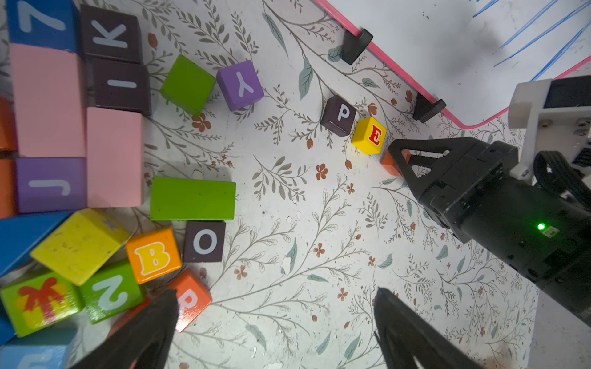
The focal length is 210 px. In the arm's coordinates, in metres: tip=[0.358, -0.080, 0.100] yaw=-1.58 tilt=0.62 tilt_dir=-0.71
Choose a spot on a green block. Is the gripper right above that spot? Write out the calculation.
Green block: at (183, 199)
Spot straight below the gripper: (234, 241)
Gap right in the picture ≈ -0.041 m
Gap up in the picture ≈ 0.039 m
Picture right, in the arm's axes = (cos(yaw), sin(yaw)) = (cos(-1.58), sin(-1.58)) = (-0.009, -1.000)
Picture up, in the arm's axes = (-sin(yaw), cos(yaw)) = (1.000, -0.009)
Move = gap right * picture right + gap up * picture up = -0.041 * (-0.009, -1.000) + 0.039 * (1.000, -0.009) = (0.039, 0.041) m
Goal = tip + move = (0.358, -0.080) + (0.039, 0.041) = (0.397, -0.039) m
Length of the move = sqrt(0.039^2 + 0.041^2) = 0.057 m
Lined up (within 0.02 m)? 0.057 >= 0.02, so no
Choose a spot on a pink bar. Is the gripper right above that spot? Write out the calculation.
Pink bar: at (48, 71)
Spot straight below the gripper: (234, 241)
Gap right in the picture ≈ -0.115 m
Gap up in the picture ≈ 0.114 m
Picture right, in the arm's axes = (cos(yaw), sin(yaw)) = (cos(-1.58), sin(-1.58)) = (-0.009, -1.000)
Picture up, in the arm's axes = (-sin(yaw), cos(yaw)) = (1.000, -0.009)
Move = gap right * picture right + gap up * picture up = -0.115 * (-0.009, -1.000) + 0.114 * (1.000, -0.009) = (0.115, 0.114) m
Goal = tip + move = (0.358, -0.080) + (0.115, 0.114) = (0.473, 0.034) m
Length of the move = sqrt(0.115^2 + 0.114^2) = 0.162 m
Lined up (within 0.02 m)? 0.162 >= 0.02, so no
